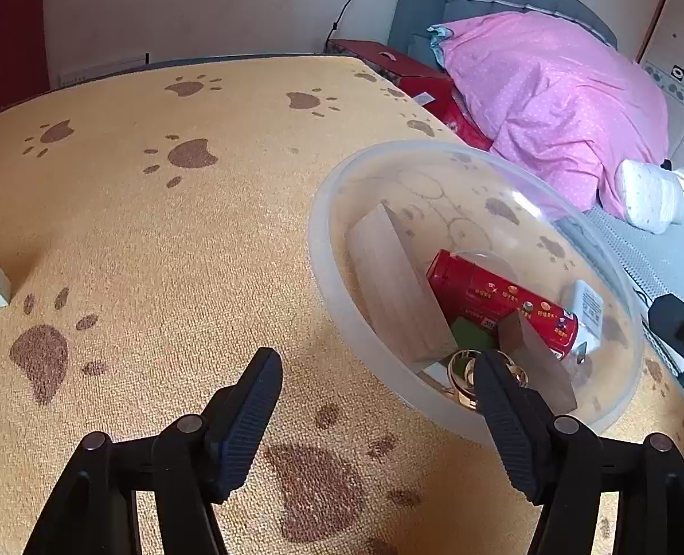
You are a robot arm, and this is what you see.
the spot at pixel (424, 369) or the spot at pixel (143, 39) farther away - The spot at pixel (143, 39).
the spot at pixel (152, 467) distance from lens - 2.6 inches.
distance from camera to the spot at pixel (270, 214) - 8.5 inches.
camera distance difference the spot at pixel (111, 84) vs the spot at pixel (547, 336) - 5.6 inches.
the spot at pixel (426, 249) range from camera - 8.7 inches.
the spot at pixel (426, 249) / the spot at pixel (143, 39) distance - 57.5 inches.
